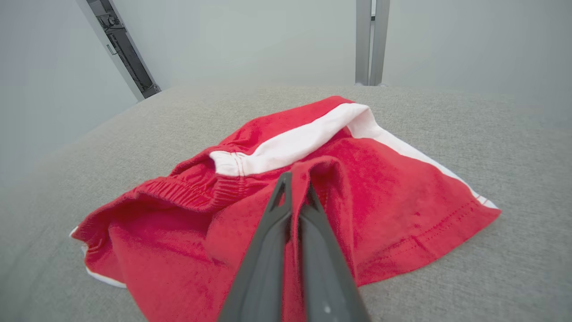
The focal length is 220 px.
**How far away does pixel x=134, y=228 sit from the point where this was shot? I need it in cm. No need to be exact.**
17

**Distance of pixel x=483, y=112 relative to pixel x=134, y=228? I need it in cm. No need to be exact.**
38

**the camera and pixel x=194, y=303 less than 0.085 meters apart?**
nope

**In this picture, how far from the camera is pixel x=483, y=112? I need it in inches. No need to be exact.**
10

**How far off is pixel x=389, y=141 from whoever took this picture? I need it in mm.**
205

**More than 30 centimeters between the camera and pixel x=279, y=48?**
yep

